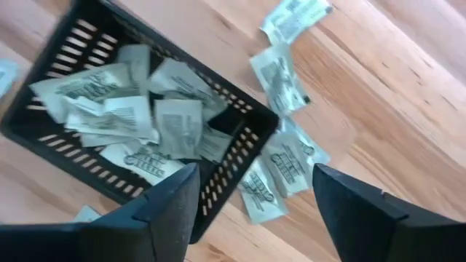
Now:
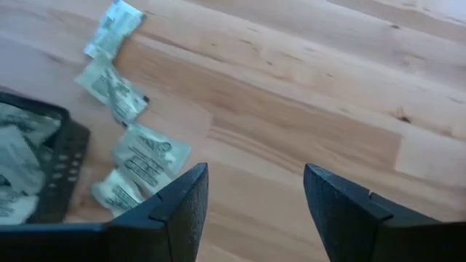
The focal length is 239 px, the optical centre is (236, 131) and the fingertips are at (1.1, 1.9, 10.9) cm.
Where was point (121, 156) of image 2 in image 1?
[270, 149]
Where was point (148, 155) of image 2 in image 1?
[296, 156]
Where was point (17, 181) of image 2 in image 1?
[172, 147]
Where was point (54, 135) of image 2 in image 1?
[220, 115]
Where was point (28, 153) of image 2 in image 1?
[196, 127]
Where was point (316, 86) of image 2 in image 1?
[459, 139]
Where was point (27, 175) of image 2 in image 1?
[184, 145]
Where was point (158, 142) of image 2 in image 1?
[306, 145]
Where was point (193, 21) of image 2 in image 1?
[375, 32]
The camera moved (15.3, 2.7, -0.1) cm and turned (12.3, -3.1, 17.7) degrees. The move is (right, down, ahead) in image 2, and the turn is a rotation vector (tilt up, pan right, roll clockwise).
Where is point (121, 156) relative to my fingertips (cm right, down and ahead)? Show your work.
In image 1: (270, 149)
Lens distortion: small
With the camera's turn undone = (270, 149) rotated by (-12.3, 3.1, -17.7) degrees = (297, 188)
Disparity in x = 297 - 121 = 176 px
Pixels from centre = 297 - 236 = 61 px
Depth = (focal length * move right - pixels from centre * move ahead) / disparity = (239 * 15.3 - 61 * (-0.1)) / 176 = (3656.7 - (-6.1)) / 176 = 3662.8 / 176 = 20.8 cm
Right of the camera = (x - centre x) * depth / focal length = (121 - 236) * 20.8 / 239 = -10.0 cm
Down from the camera = (y - centre y) * depth / focal length = (156 - 131) * 20.8 / 239 = 2.2 cm
Offset = (right, down, depth) - fingertips = (-10.0, 2.2, 20.8) - (1.1, 1.9, 10.9) = (-11.1, 0.3, 9.9) cm
If I closed now, would that point be between the fingertips? no
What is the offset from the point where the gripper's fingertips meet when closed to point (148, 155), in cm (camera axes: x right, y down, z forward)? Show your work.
In image 1: (296, 156)
Lens distortion: small
With the camera's turn undone = (296, 156) rotated by (-12.3, 3.1, -17.7) degrees = (326, 187)
Disparity in x = 326 - 148 = 178 px
Pixels from centre = 326 - 236 = 90 px
Depth = (focal length * move right - pixels from centre * move ahead) / disparity = (239 * 15.3 - 90 * (-0.1)) / 178 = (3656.7 - (-9)) / 178 = 3665.7 / 178 = 20.6 cm
Right of the camera = (x - centre x) * depth / focal length = (148 - 236) * 20.6 / 239 = -7.6 cm
Down from the camera = (y - centre y) * depth / focal length = (155 - 131) * 20.6 / 239 = 2.1 cm
Offset = (right, down, depth) - fingertips = (-7.6, 2.1, 20.6) - (1.1, 1.9, 10.9) = (-8.7, 0.2, 9.7) cm
If I closed now, would that point be between the fingertips? no
